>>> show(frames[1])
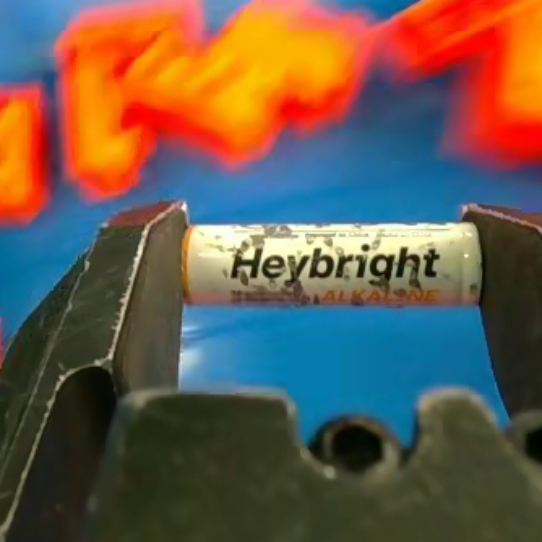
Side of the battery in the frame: right.
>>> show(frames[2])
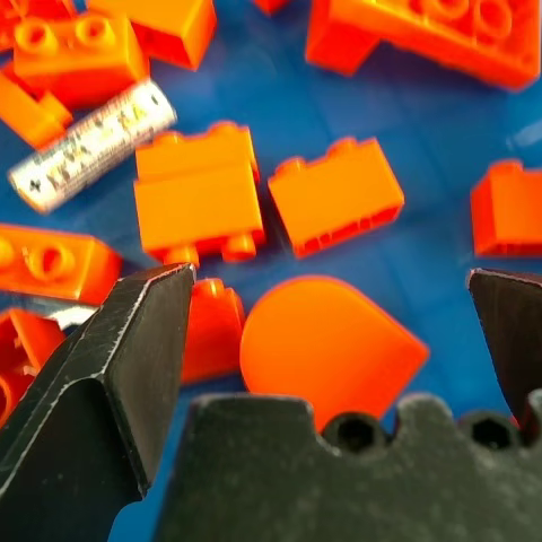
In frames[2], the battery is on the left.
